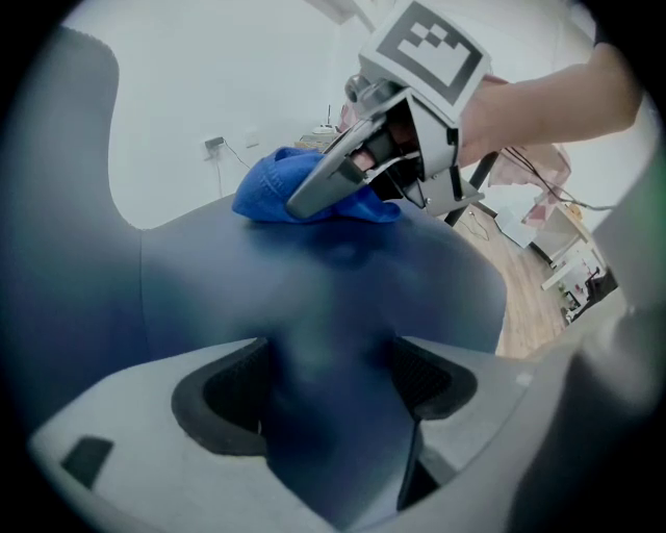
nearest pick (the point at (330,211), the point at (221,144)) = The point at (330,211).
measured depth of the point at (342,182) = 11.9 centimeters.
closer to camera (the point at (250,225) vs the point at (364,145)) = The point at (364,145).
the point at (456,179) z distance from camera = 11.8 centimeters.
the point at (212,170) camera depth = 61.4 centimeters.
